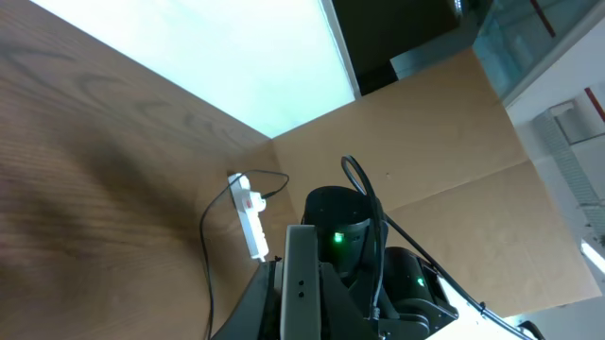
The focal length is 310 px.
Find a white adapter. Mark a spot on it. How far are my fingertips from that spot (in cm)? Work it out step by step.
Where the fingertips would meet: at (301, 279), depth ≈ 9.5 cm
White adapter: at (250, 204), depth ≈ 72.4 cm
Forward = object depth - fingertip depth = 72.4 - 9.5 = 62.9 cm
Right of the fingertips ≈ -12.6 cm
Down from the fingertips ≈ 4.6 cm
Total distance = √(forward² + right² + down²) = √(62.9² + (-12.6)² + 4.6²) = 64.3 cm
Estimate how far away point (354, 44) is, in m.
0.851
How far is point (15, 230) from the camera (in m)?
0.297
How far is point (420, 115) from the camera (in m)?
1.050
